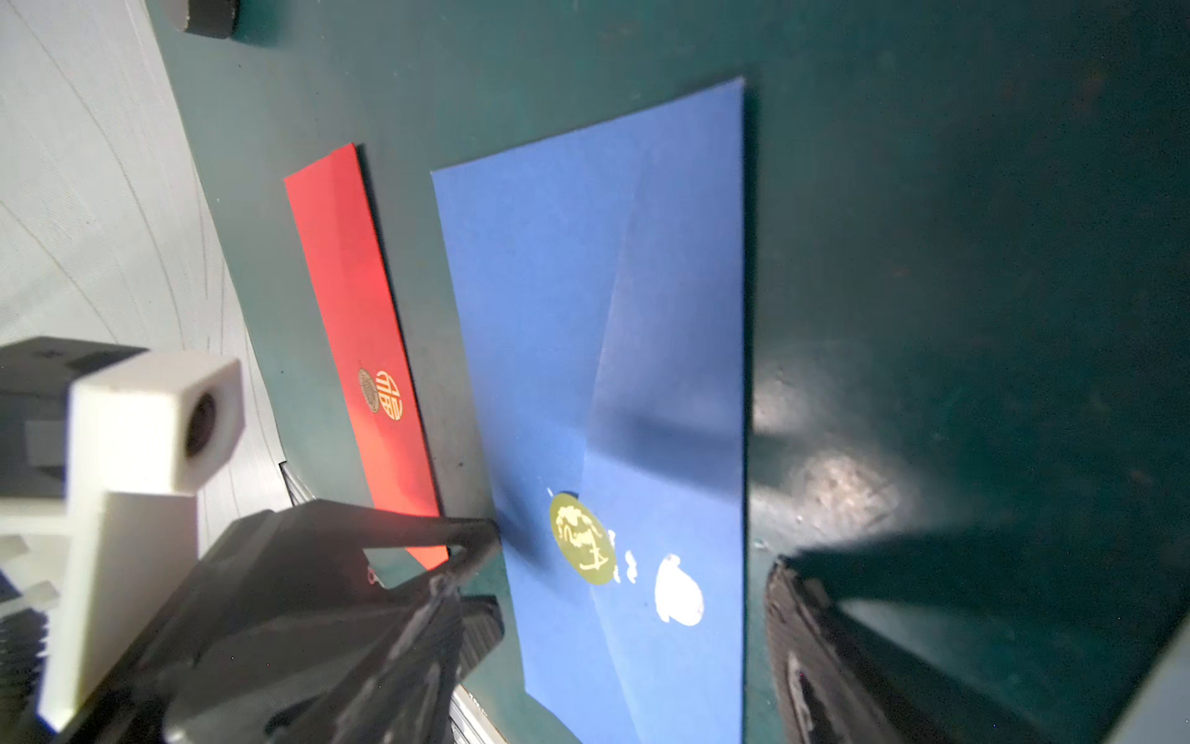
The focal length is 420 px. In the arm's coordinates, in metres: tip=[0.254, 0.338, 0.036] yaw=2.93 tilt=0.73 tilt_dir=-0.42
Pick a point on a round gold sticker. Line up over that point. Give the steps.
Round gold sticker: pixel (584, 544)
Spot straight below the gripper: (666, 542)
Gap right in the image: about -0.032 m
Gap up in the image: about -0.018 m
Image right, in the arm's axes = (cos(yaw), sin(yaw)) = (cos(2.93), sin(2.93)) = (-0.978, 0.210)
Image up, in the arm's axes = (-sin(yaw), cos(yaw)) = (-0.210, -0.978)
Move = gap right * image right + gap up * image up = -0.032 * (-0.978, 0.210) + (-0.018) * (-0.210, -0.978) = (0.035, 0.011) m
Target = tip + move = (0.254, 0.338) + (0.035, 0.011) = (0.289, 0.349) m
Length of the move = sqrt(0.035^2 + 0.011^2) = 0.037 m
Lined up before moving (within 0.02 m)? 0.037 >= 0.02, so no
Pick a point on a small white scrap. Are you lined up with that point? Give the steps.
Small white scrap: pixel (675, 593)
Spot straight below the gripper: (666, 542)
Gap right in the image: about 0.003 m
Gap up in the image: about -0.015 m
Image right, in the arm's axes = (cos(yaw), sin(yaw)) = (cos(2.93), sin(2.93)) = (-0.978, 0.210)
Image up, in the arm's axes = (-sin(yaw), cos(yaw)) = (-0.210, -0.978)
Move = gap right * image right + gap up * image up = 0.003 * (-0.978, 0.210) + (-0.015) * (-0.210, -0.978) = (0.000, 0.015) m
Target = tip + move = (0.254, 0.338) + (0.000, 0.015) = (0.254, 0.353) m
Length of the move = sqrt(0.000^2 + 0.015^2) = 0.015 m
Lined up (within 0.02 m)? 0.015 < 0.02, so yes
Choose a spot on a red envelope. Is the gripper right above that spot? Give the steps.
Red envelope: pixel (328, 199)
Spot straight below the gripper: (666, 542)
Gap right in the image: about -0.198 m
Gap up in the image: about 0.084 m
Image right, in the arm's axes = (cos(yaw), sin(yaw)) = (cos(2.93), sin(2.93)) = (-0.978, 0.210)
Image up, in the arm's axes = (-sin(yaw), cos(yaw)) = (-0.210, -0.978)
Move = gap right * image right + gap up * image up = -0.198 * (-0.978, 0.210) + 0.084 * (-0.210, -0.978) = (0.176, -0.124) m
Target = tip + move = (0.254, 0.338) + (0.176, -0.124) = (0.430, 0.214) m
Length of the move = sqrt(0.176^2 + (-0.124)^2) = 0.215 m
Lined up (within 0.02 m)? 0.215 >= 0.02, so no
